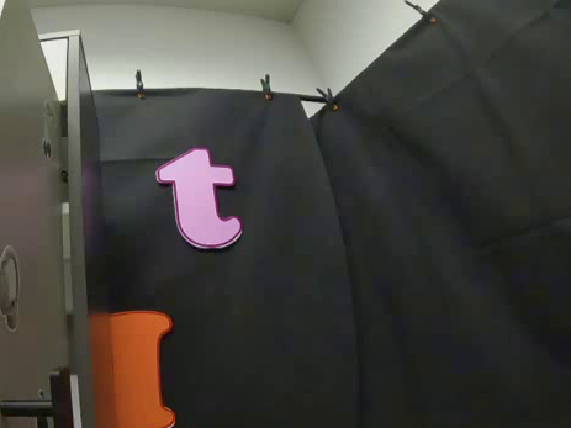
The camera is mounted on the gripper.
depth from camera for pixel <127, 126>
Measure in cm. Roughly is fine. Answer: 72
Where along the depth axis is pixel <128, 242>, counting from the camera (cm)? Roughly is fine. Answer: 60
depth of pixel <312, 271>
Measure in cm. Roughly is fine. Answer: 69
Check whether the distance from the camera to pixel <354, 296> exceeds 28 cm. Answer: Yes
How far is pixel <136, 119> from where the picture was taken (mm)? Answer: 737
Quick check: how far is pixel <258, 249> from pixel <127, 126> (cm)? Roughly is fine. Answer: 37
